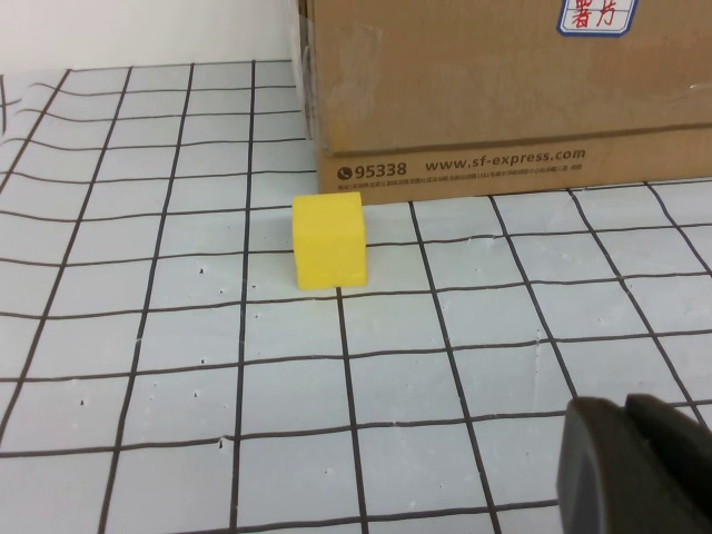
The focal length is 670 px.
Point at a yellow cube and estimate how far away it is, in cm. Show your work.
Position in the image: (327, 225)
Edge pixels: (326, 195), (333, 286)
Size in the image = sqrt((333 - 326)^2 + (286 - 195)^2) = 91 px
Actual size: about 4.7 cm
Depth = focal length * actual size / size in the image = 670 * 4.7 / 91 = 34.6 cm
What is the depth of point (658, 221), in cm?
38.8
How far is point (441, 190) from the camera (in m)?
0.399
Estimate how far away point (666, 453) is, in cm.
9.2
